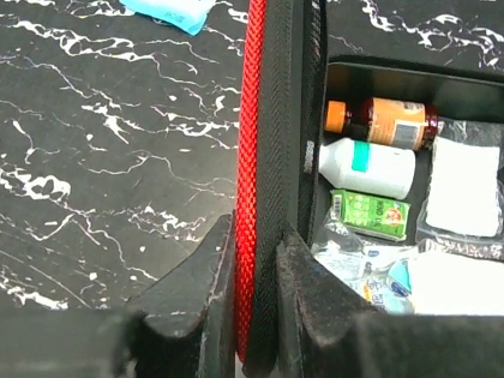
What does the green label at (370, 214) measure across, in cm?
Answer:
3.3 centimetres
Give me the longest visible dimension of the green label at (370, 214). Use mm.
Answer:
67 millimetres
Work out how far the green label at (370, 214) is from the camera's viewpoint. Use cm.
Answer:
41.5 centimetres
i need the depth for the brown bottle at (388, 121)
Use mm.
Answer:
425 millimetres
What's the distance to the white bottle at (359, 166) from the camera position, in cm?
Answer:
40.9 centimetres
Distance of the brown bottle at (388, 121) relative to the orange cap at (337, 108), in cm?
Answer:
4.7 centimetres
